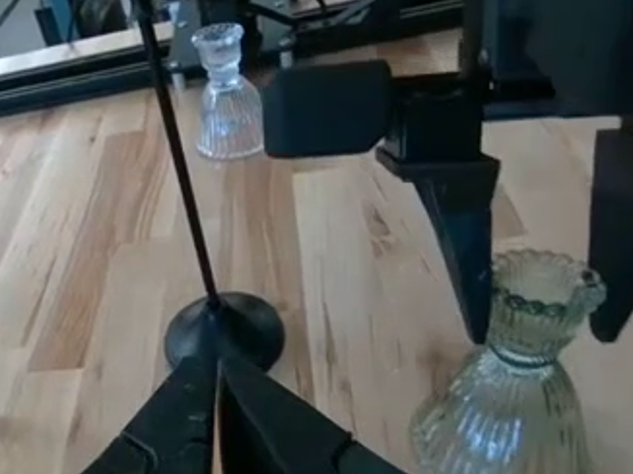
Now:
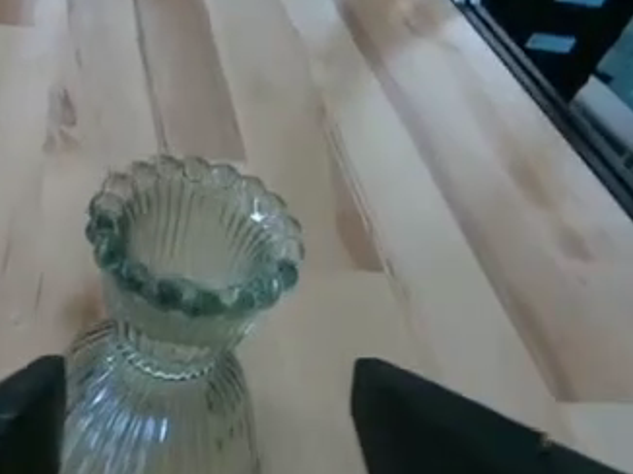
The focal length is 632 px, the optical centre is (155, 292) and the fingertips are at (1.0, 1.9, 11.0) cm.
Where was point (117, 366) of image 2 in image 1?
[480, 382]
